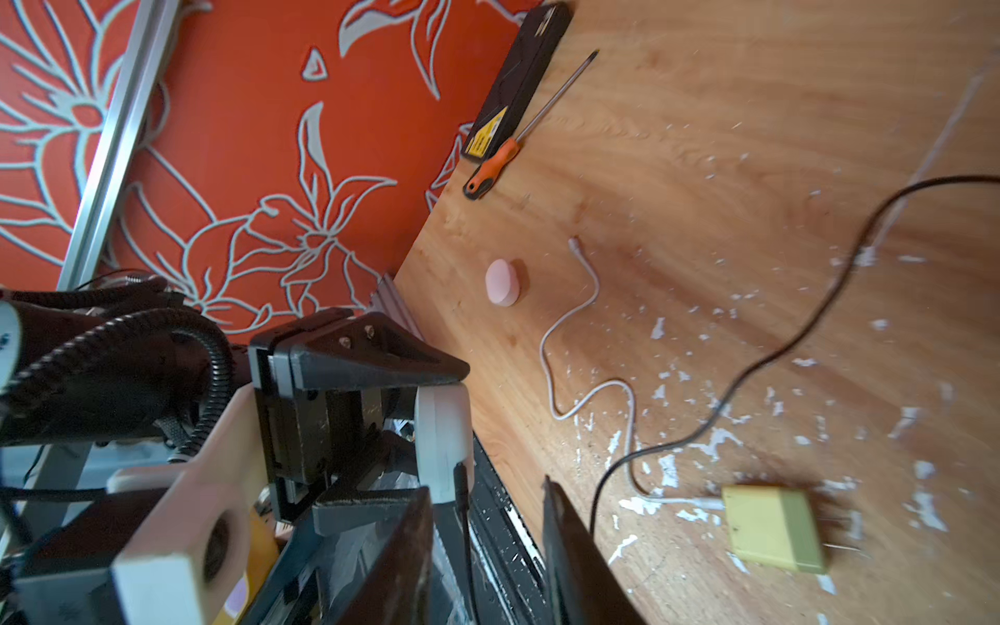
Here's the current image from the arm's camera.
1. For the pink oval case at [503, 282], what's the left/right correction for the gripper, in cm? Leave out the unit. Positive means right.
1.4
2. would 10 centimetres of forward travel leave the gripper short of the pink oval case
(yes/no)
yes
